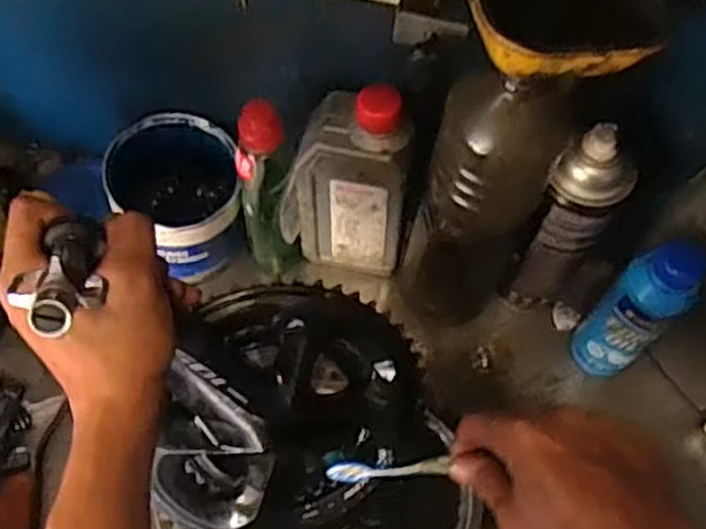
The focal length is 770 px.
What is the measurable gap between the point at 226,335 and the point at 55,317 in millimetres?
150

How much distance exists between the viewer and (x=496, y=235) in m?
0.537

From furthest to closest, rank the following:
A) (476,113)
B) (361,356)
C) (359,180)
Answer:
(359,180)
(361,356)
(476,113)

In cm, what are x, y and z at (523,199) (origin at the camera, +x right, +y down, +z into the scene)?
(10.7, -4.0, 48.8)

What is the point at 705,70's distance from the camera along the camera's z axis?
0.491 m

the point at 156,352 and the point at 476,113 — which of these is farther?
the point at 476,113

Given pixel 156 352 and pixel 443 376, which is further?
pixel 443 376

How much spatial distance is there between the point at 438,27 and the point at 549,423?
0.231 m

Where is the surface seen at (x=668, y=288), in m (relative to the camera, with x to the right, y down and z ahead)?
(0.204, 0.016, 0.500)

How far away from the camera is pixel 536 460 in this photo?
16.04 inches

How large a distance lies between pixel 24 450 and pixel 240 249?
0.221m

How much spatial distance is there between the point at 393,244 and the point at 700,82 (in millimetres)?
239

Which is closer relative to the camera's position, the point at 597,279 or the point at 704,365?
the point at 704,365

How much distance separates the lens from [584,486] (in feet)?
1.294

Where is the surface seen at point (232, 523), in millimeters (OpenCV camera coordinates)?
(-79, 169, 496)

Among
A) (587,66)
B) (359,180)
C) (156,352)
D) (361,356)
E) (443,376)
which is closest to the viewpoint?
(587,66)

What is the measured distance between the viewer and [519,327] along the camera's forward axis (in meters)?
0.624

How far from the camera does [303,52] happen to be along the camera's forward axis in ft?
1.797

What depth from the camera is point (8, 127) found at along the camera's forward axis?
69.6 centimetres

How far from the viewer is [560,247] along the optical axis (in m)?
0.547

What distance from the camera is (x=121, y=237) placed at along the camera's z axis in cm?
39.8

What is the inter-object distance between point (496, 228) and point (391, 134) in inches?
3.71

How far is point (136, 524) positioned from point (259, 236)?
0.289m
